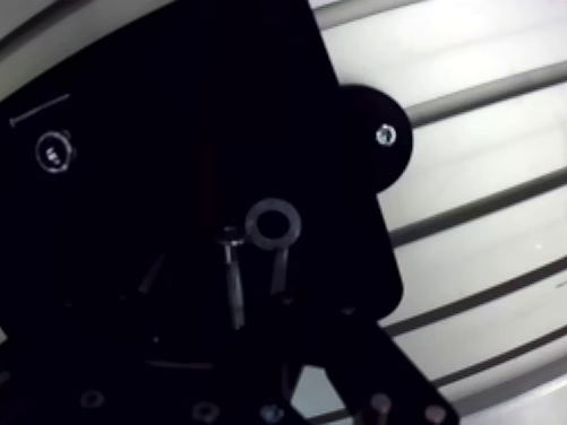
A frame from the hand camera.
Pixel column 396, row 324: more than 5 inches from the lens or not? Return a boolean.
True
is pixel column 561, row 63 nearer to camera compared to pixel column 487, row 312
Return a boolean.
True
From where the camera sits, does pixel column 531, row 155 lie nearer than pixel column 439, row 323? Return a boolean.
True
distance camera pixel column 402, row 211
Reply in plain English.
The distance between the lens and pixel column 402, row 211 is 7.3 inches.
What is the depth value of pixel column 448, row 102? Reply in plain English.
The estimated depth of pixel column 448, row 102 from the camera is 6.7 inches.
